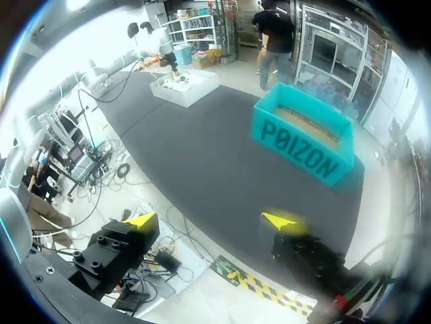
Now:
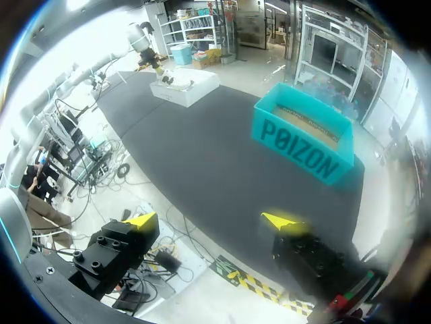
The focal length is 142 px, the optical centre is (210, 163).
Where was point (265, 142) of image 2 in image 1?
[265, 142]
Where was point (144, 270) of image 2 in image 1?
[144, 270]
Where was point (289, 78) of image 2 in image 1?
[289, 78]
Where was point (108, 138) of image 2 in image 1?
[108, 138]
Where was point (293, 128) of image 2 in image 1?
[293, 128]
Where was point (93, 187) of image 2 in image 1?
[93, 187]
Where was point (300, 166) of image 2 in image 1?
[299, 166]
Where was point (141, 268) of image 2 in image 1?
[141, 268]
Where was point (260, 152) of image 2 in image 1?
[260, 152]
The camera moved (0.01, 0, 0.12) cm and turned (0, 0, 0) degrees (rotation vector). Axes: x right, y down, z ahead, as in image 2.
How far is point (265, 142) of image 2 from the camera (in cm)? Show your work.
In image 1: (265, 142)
Lens distortion: small
With the camera's turn undone = (265, 142) rotated by (0, 0, 0) degrees = (265, 142)
Disparity in x = 265 - 265 = 0 px, too small to triangulate
Depth by eye ≈ 52.6 cm
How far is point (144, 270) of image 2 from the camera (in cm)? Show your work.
In image 1: (144, 270)
Lens distortion: too large to triangulate
Depth by eye ≈ 79.9 cm
